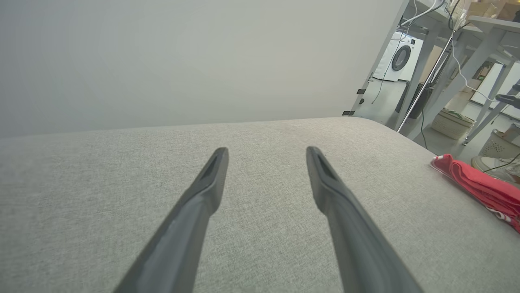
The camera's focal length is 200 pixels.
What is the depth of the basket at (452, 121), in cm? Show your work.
Real size ≈ 19.9 cm
Opposite edges: (446, 135), (457, 113)
Size in pixels = sqrt((457 - 446)^2 + (135 - 113)^2) = 25 px
Depth = focal length * real size / size in pixels = 200 * 19.9 / 25 = 159.2 cm
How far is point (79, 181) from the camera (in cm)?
19.2
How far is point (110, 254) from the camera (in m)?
0.143
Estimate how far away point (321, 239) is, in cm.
19.3
